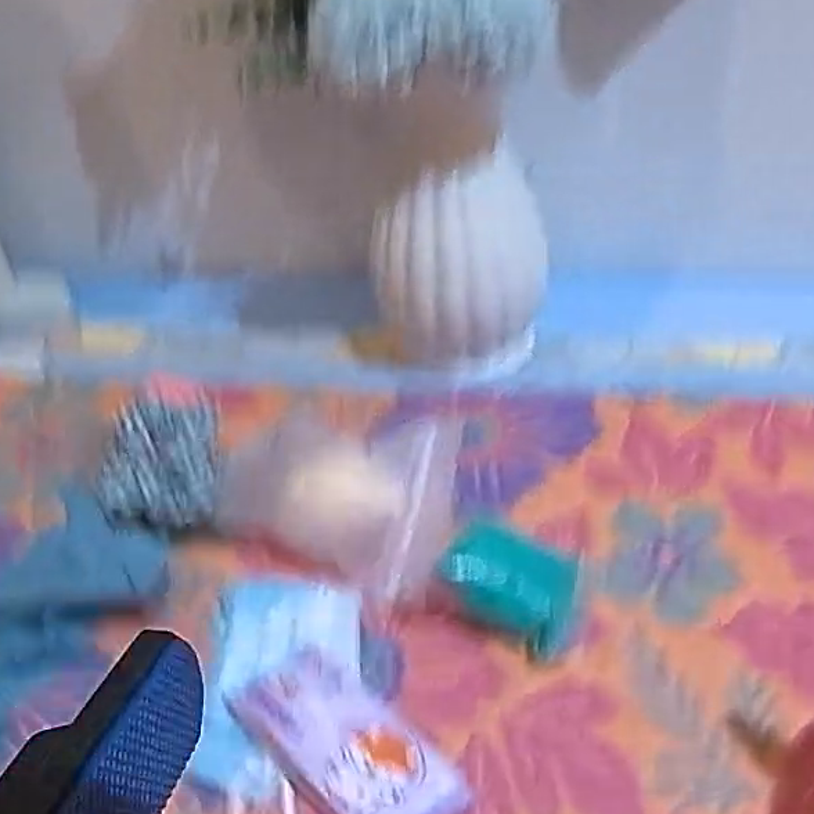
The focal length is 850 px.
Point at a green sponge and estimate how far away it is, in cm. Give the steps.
Pixel: (514, 580)
Edge pixels: (447, 547), (575, 620)
Size in pixels = √((575 − 447)² + (620 − 547)²) = 147 px
Physical size ≈ 5.6 cm
Distance = focal length × physical size ÷ size in pixels = 850 × 5.6 ÷ 147 = 32.4 cm
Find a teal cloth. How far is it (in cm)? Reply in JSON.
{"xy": [64, 601], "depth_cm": 30.8}
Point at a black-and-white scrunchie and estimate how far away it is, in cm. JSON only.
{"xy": [161, 469], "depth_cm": 33.5}
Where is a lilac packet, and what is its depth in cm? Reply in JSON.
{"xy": [368, 753], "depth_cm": 25.7}
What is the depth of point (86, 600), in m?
0.307
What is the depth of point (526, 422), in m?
0.409
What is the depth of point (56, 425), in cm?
42.5
